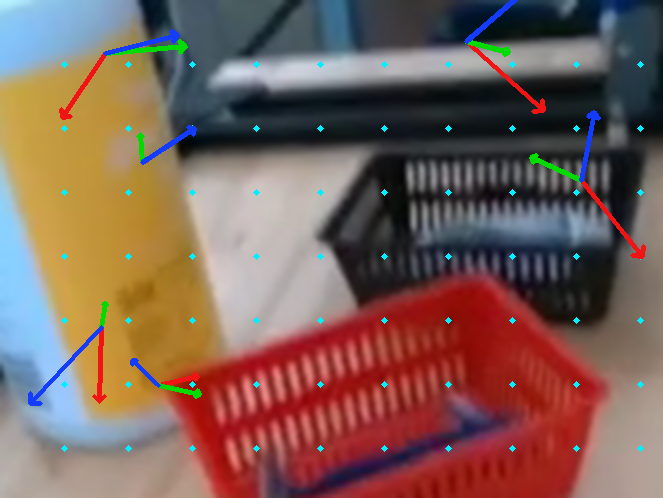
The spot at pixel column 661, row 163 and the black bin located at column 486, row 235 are 19.5 cm apart.
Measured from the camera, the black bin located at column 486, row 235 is 56.7 cm away.
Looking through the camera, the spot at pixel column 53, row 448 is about 53.9 cm away.
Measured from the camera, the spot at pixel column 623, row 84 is 76.6 cm away.
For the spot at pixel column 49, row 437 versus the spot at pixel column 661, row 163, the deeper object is the spot at pixel column 661, row 163.
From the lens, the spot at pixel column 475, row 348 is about 50.8 cm away.
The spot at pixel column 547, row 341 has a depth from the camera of 44.9 cm.
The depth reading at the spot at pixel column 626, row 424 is 48.3 cm.
